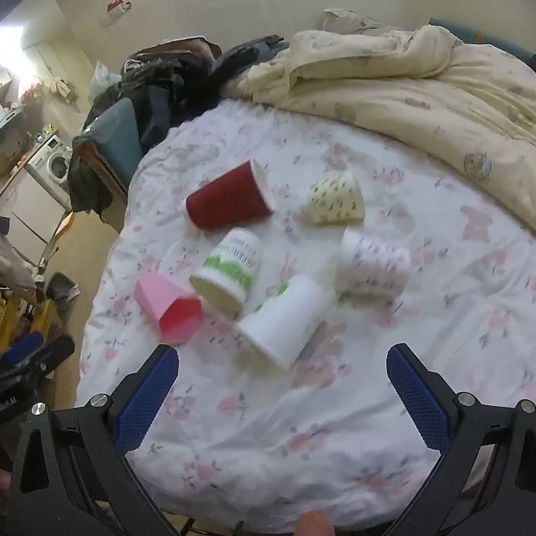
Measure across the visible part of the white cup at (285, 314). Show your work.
True span ≈ 5.5 cm
Edges: (266, 300), (312, 334)
Apparent span = sqrt((312 - 266)^2 + (334 - 300)^2) = 57 px
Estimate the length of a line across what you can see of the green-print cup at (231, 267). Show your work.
True span ≈ 6.1 cm
Edges: (211, 251), (252, 285)
Apparent span = sqrt((252 - 211)^2 + (285 - 251)^2) = 53 px
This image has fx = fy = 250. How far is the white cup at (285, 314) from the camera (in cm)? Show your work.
Depth = focal length * true span / apparent span = 250 * 5.5 / 57 = 24.1 cm
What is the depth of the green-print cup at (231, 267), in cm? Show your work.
Depth = focal length * true span / apparent span = 250 * 6.1 / 53 = 28.8 cm
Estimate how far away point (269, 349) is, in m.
0.21
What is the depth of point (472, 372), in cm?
18.7
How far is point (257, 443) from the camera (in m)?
0.21
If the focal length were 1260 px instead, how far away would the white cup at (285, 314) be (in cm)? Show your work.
Depth = focal length * true span / apparent span = 1260 * 5.5 / 57 = 121.6 cm
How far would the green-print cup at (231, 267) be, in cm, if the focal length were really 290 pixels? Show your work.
Depth = focal length * true span / apparent span = 290 * 6.1 / 53 = 33.4 cm
